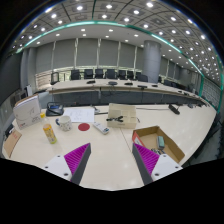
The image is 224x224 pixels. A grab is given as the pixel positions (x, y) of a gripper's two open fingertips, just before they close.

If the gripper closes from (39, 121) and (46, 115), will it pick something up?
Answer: Yes

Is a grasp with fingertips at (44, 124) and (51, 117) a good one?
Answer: No

